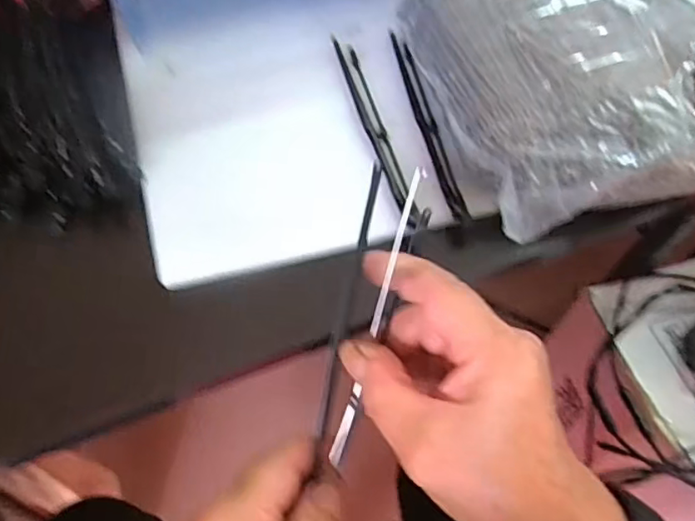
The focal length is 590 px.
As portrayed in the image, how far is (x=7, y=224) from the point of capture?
35.7cm

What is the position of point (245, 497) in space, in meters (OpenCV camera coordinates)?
(-0.040, 0.092, 0.229)

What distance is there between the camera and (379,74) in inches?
16.93

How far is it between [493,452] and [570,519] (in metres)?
0.04

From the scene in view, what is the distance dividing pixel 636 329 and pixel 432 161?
0.46m

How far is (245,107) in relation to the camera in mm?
419

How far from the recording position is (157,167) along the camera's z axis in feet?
1.23

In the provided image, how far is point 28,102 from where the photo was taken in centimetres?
37.3

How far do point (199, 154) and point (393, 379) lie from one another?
0.23 m

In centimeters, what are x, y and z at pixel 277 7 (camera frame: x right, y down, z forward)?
(-5.5, -20.0, 46.4)

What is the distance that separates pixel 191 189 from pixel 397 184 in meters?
0.13

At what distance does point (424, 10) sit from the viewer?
0.42 m

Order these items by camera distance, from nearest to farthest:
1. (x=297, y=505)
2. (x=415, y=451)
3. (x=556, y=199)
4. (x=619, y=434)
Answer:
1. (x=415, y=451)
2. (x=297, y=505)
3. (x=556, y=199)
4. (x=619, y=434)

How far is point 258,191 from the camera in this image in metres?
0.39

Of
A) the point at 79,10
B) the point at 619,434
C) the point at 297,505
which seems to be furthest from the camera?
the point at 619,434

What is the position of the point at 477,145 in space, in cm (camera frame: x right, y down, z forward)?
(7.7, -6.8, 35.2)

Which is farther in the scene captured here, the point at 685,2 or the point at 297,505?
the point at 685,2

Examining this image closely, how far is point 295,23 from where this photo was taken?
45.7 cm

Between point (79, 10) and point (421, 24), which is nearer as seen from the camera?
point (421, 24)

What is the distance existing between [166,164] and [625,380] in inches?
21.16

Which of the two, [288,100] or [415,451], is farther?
[288,100]

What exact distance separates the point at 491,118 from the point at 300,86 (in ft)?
0.50

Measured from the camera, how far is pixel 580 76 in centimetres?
35.1
